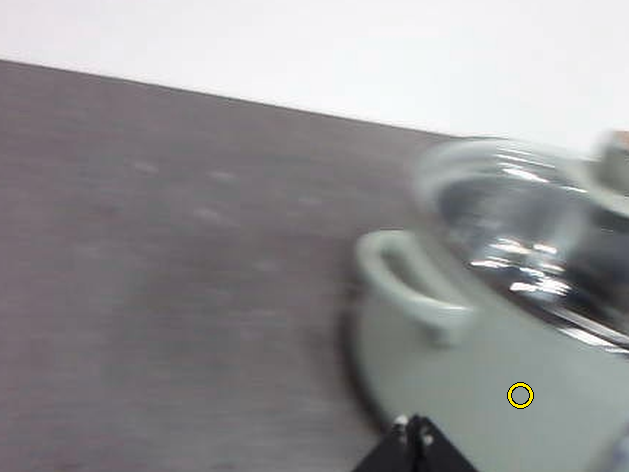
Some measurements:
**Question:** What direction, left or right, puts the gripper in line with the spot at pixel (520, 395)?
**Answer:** Right.

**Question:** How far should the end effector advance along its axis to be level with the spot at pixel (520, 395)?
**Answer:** 17.2 centimeters.

